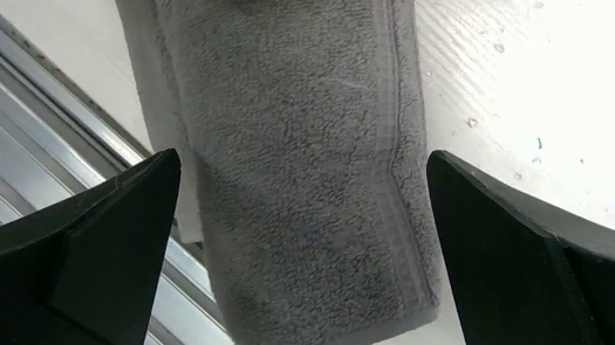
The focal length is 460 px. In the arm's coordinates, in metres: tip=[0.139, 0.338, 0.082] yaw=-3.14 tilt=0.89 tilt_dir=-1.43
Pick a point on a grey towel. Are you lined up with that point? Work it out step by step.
Grey towel: pixel (291, 75)
Spot straight below the gripper: (302, 162)
Error right in the picture ≈ -0.002 m
Error up in the picture ≈ 0.027 m
Picture right, in the arm's axes = (cos(yaw), sin(yaw)) = (cos(-3.14), sin(-3.14)) = (-1.000, -0.002)
Picture up, in the arm's axes = (-sin(yaw), cos(yaw)) = (0.002, -1.000)
Move = error right × picture right + error up × picture up = -0.002 × (-1.000, -0.002) + 0.027 × (0.002, -1.000) = (0.002, -0.027) m
Goal = tip + move = (0.139, 0.338) + (0.002, -0.027) = (0.141, 0.311) m
Distance to move = √(0.002² + (-0.027)²) = 0.027 m
Lined up (within 0.02 m)? 0.027 ≥ 0.02, so no
